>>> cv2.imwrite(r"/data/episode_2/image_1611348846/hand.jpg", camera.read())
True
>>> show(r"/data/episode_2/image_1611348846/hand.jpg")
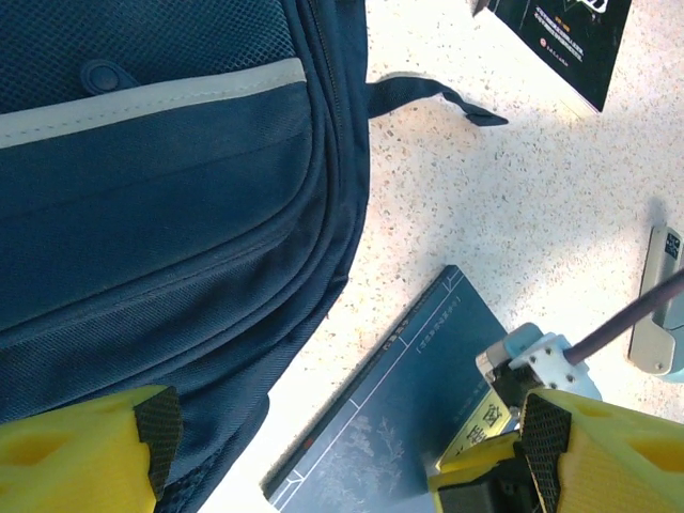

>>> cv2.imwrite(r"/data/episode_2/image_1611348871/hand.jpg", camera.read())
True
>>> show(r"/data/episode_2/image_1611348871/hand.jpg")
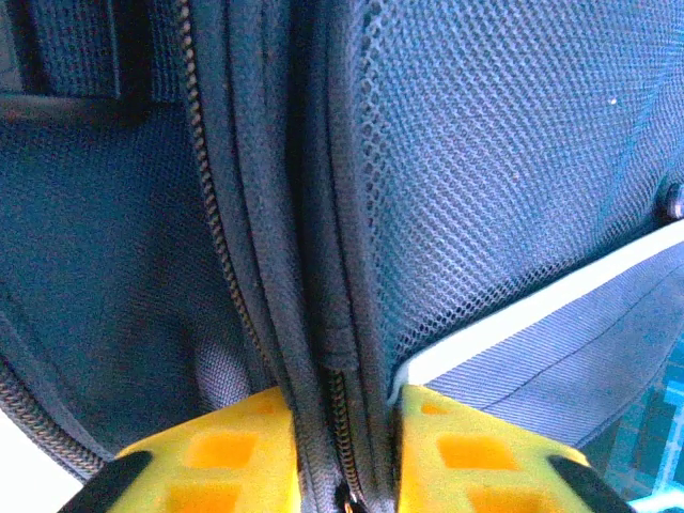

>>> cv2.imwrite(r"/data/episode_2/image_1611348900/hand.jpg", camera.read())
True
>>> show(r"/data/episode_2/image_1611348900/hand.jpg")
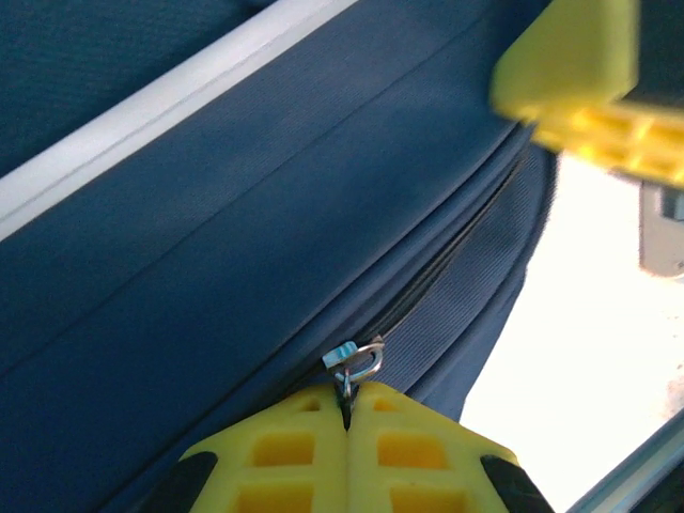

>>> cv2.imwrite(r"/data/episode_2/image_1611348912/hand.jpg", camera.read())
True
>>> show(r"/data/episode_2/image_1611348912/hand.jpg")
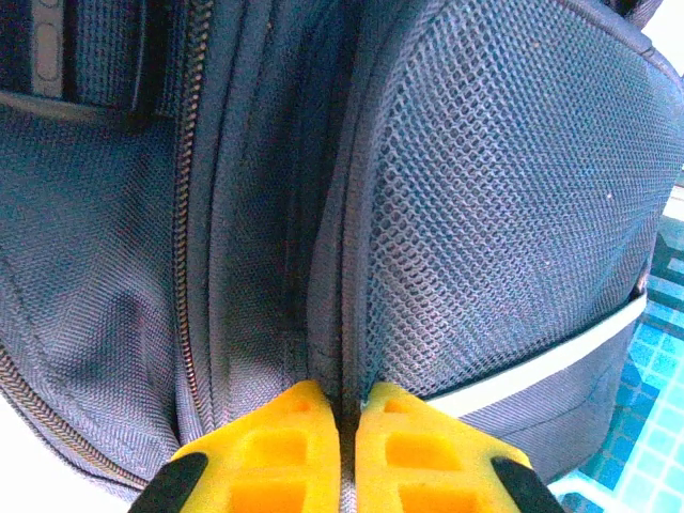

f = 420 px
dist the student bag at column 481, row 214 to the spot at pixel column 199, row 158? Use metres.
My estimate is 0.063 m.
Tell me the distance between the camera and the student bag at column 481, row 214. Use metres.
The depth is 0.094 m.
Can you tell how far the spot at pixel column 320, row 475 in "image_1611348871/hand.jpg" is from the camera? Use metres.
Maybe 0.082 m.
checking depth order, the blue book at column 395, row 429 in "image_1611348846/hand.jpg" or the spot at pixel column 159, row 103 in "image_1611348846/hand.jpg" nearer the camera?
I'd say the spot at pixel column 159, row 103 in "image_1611348846/hand.jpg".
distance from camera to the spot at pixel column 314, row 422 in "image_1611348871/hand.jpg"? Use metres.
Roughly 0.079 m.
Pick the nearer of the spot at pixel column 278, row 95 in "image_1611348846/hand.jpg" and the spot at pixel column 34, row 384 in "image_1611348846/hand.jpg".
The spot at pixel column 34, row 384 in "image_1611348846/hand.jpg" is closest.
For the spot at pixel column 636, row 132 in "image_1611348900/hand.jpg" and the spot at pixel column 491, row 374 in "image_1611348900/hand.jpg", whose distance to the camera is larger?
The spot at pixel column 491, row 374 in "image_1611348900/hand.jpg" lies farther out.
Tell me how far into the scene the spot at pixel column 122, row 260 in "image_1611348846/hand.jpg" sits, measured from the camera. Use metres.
Approximately 0.134 m.
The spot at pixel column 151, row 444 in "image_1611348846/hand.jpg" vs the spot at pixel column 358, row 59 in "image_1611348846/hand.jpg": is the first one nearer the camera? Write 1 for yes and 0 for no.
1
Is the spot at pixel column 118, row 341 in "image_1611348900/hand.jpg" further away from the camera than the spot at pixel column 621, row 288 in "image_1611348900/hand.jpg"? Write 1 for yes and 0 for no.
0
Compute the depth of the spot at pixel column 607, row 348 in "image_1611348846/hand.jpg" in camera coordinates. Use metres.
It's 0.386 m away.
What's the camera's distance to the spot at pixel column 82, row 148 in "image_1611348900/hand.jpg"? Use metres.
Looks like 0.080 m.
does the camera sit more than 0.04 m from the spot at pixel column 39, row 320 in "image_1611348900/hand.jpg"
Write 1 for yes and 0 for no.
1
